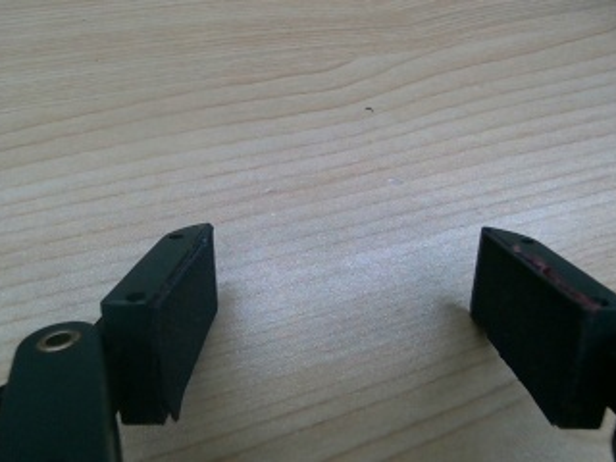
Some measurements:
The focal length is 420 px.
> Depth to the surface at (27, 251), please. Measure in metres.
0.118 metres
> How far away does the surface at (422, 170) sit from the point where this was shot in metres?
0.136 metres
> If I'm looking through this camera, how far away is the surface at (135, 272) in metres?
0.074 metres
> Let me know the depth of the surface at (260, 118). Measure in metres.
0.144 metres
